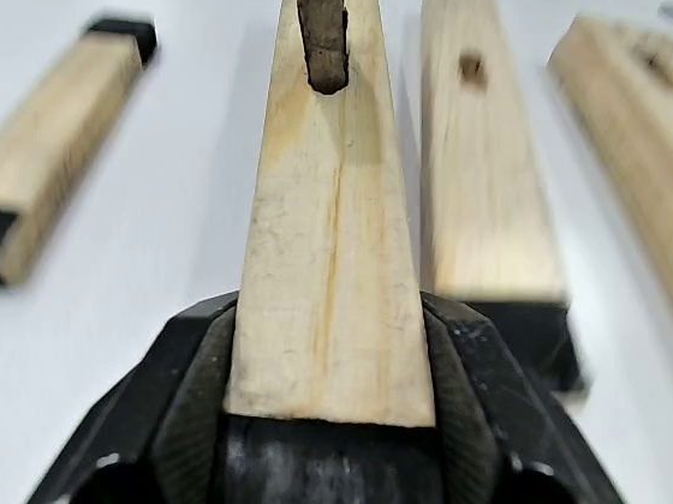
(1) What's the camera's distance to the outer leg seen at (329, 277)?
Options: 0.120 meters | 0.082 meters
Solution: 0.082 meters
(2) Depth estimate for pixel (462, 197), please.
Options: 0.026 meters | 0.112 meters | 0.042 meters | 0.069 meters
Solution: 0.112 meters
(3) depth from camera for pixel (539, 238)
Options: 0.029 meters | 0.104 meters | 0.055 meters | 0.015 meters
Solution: 0.104 meters
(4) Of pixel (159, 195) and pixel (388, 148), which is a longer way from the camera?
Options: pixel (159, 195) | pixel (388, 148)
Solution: pixel (159, 195)
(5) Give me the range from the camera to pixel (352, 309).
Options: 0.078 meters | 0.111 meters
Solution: 0.078 meters
